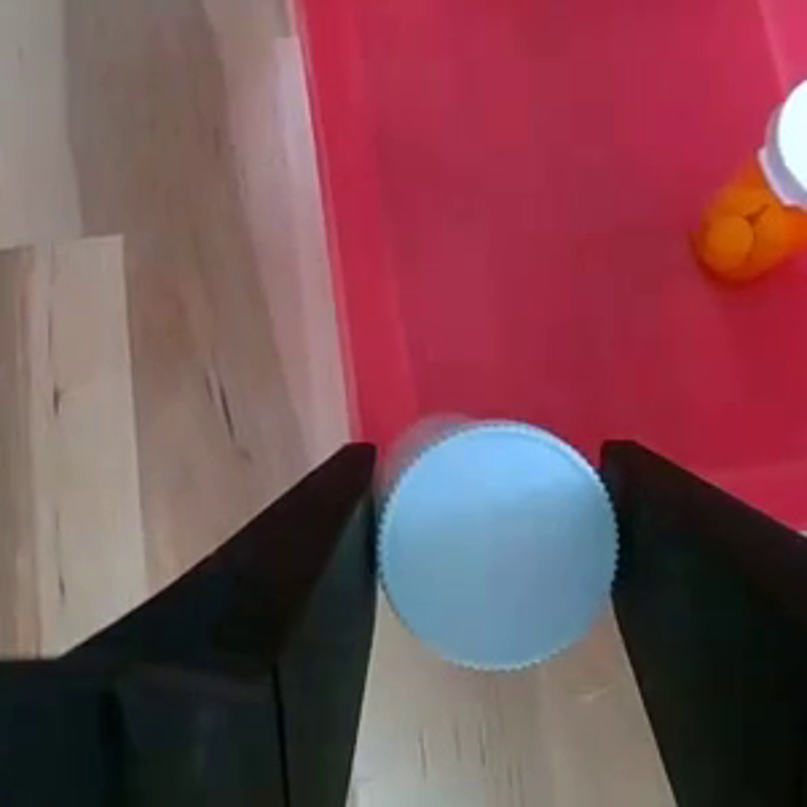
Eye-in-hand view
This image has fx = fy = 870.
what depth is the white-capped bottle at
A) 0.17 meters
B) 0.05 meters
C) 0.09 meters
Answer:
C)
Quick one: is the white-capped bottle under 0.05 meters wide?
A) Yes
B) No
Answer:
A)
